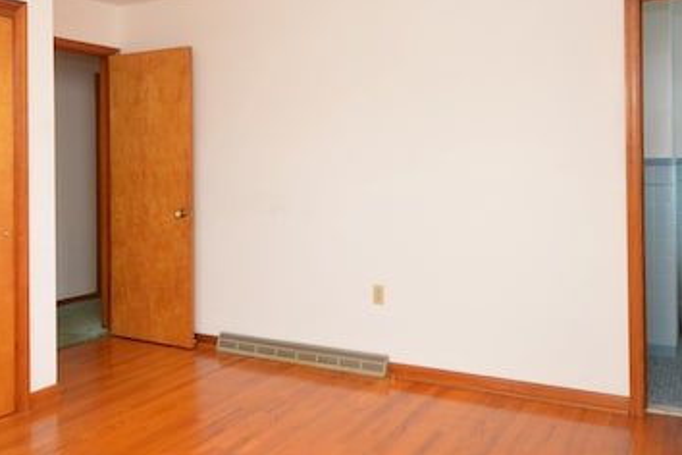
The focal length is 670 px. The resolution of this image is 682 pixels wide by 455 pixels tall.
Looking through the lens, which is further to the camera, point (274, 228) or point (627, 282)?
point (274, 228)

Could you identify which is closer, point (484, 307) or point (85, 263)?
point (484, 307)

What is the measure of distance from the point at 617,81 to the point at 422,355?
1797 mm

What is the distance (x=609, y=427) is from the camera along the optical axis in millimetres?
3311

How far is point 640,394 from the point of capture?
11.3ft

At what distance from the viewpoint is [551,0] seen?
11.3ft

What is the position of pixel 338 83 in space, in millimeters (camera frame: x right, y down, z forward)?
(-21, -880, 4055)

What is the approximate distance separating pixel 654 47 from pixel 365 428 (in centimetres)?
308

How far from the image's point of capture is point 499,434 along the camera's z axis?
3.21 m

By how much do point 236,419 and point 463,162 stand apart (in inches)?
70.2

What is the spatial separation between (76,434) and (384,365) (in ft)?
5.60

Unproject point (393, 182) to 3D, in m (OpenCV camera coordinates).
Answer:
(0.30, -0.27, 3.94)

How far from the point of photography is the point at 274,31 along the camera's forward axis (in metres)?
4.23

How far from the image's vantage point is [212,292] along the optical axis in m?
4.64

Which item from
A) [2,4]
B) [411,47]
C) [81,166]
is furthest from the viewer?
[81,166]

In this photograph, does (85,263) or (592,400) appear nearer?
(592,400)

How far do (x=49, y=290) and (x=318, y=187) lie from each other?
1.66m

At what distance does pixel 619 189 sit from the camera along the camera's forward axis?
340 cm

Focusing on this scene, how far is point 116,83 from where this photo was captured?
4.71 meters

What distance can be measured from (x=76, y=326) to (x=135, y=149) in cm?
152

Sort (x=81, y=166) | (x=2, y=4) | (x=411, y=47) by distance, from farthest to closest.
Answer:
(x=81, y=166), (x=411, y=47), (x=2, y=4)

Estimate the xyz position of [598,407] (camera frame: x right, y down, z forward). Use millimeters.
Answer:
(1260, 874, 3522)

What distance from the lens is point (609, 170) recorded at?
3.41 metres
